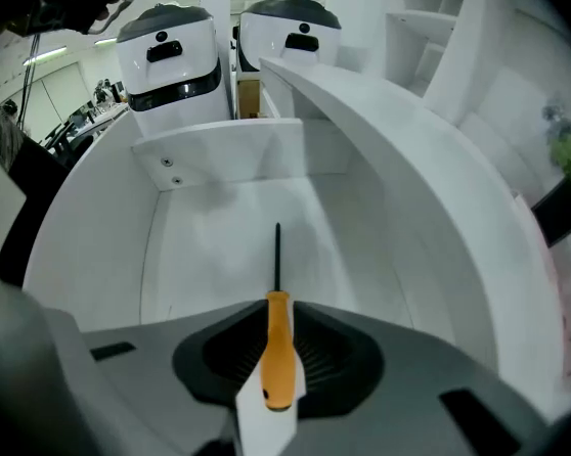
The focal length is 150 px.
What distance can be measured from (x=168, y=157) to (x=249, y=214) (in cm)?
12.5

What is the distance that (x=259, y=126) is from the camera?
0.152 m

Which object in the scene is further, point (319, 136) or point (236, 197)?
point (236, 197)

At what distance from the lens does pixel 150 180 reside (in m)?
0.169

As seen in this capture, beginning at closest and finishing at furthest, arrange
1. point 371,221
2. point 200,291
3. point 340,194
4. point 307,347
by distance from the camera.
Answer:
point 307,347 → point 200,291 → point 371,221 → point 340,194

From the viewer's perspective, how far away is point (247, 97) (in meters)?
0.493

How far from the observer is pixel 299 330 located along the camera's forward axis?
93mm

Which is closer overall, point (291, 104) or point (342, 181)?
point (291, 104)

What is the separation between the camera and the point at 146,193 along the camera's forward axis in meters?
0.163

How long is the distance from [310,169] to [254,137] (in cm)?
9.1

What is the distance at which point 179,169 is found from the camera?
172 mm

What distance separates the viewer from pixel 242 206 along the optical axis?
197 mm

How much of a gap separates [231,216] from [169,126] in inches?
35.54

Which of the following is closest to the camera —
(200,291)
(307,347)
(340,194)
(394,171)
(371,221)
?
(394,171)

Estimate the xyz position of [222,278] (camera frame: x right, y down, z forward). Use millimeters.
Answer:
(-67, 54, 154)

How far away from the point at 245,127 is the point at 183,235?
147mm

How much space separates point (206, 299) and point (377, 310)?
0.610ft

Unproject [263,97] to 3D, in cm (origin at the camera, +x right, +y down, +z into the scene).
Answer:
(-6.3, -37.6, 36.5)

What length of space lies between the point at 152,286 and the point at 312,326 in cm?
18.4

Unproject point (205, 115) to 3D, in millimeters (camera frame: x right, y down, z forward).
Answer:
(-456, -643, 705)

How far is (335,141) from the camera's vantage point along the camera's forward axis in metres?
0.183

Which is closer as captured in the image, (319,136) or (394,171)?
(394,171)

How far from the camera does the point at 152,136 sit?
0.128 metres
